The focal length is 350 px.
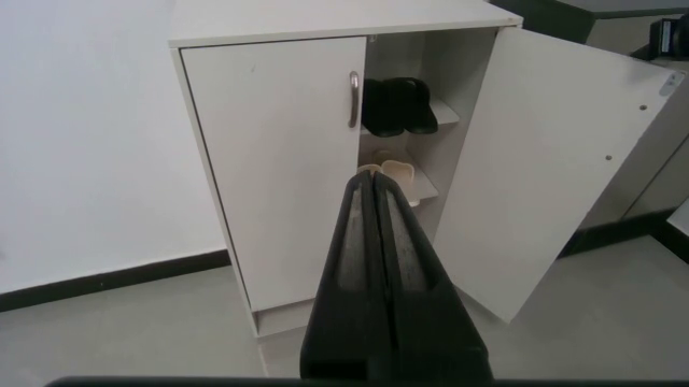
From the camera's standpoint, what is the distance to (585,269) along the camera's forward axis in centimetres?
115.6

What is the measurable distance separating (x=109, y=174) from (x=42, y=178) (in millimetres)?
128

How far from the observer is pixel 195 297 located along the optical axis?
39.65 inches

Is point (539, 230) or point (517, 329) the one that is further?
point (517, 329)

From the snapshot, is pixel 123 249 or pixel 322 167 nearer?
pixel 322 167

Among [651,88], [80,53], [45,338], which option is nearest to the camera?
[651,88]

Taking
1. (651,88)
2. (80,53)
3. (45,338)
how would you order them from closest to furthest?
1. (651,88)
2. (80,53)
3. (45,338)

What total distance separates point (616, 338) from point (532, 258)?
1.978 feet

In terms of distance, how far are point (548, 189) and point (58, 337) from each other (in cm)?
120.7

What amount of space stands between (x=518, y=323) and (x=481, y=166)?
23.24 inches

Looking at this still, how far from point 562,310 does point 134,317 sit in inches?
48.92

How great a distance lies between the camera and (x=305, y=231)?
696 millimetres

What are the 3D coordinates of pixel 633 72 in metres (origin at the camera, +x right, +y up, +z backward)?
(0.383, 0.165, -0.457)

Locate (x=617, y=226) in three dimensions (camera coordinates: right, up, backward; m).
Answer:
(0.936, -0.097, -1.184)

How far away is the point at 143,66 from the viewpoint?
0.673 m

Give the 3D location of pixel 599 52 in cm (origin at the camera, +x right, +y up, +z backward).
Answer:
(35.0, 19.9, -47.3)

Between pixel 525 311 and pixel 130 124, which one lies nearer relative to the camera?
pixel 130 124

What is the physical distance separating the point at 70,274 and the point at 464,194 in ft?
3.415

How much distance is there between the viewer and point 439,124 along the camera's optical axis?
0.711 m

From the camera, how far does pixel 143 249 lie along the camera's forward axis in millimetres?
965

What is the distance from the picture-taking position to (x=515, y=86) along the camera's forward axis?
575 mm

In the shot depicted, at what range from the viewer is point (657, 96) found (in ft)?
1.483

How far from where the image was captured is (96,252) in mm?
923
